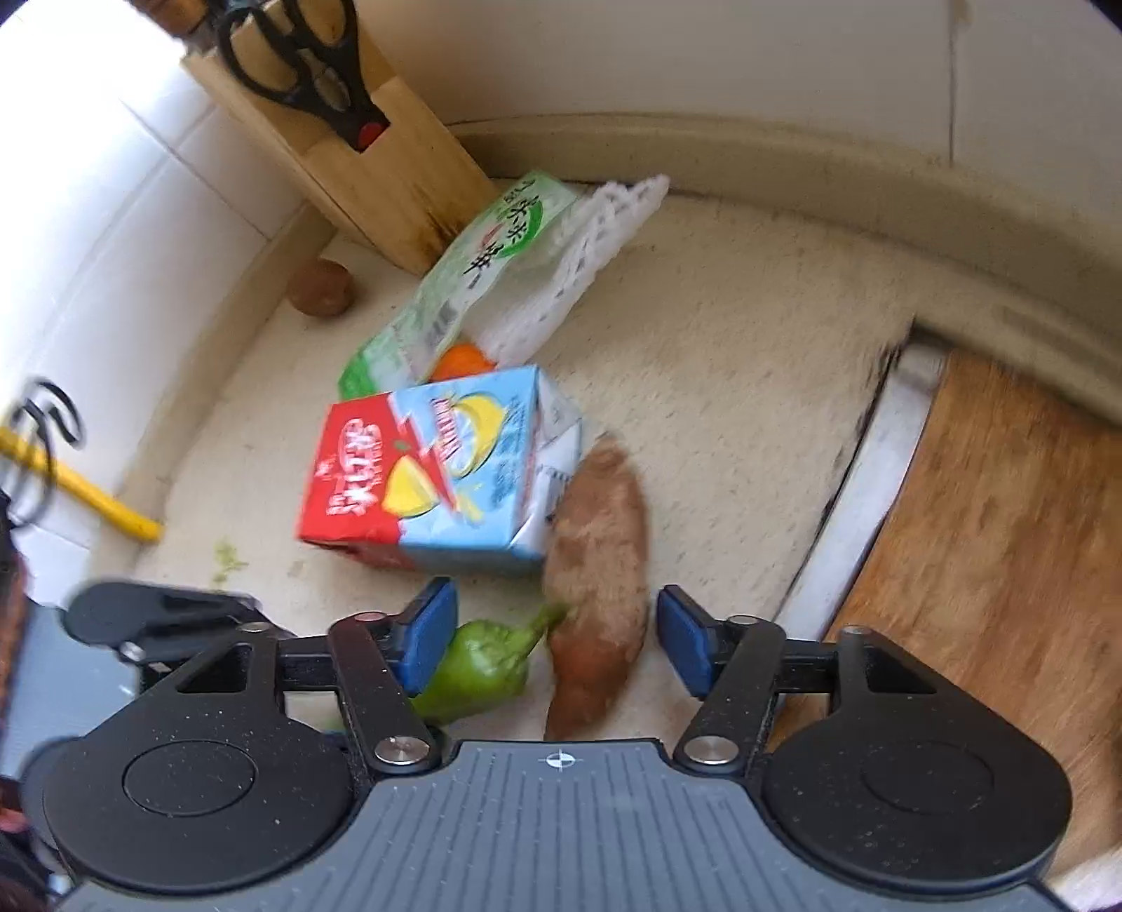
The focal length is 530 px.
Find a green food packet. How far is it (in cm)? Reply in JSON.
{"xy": [399, 359], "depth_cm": 24.9}
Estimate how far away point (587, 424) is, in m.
0.201
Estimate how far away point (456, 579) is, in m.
0.199
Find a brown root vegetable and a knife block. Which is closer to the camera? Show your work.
Brown root vegetable: pixel (597, 552), depth ~ 14.6 cm
Knife block: pixel (407, 194), depth ~ 26.2 cm
Compare the depths: 14.6 < 26.2
Answer: brown root vegetable
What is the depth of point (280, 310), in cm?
37.9
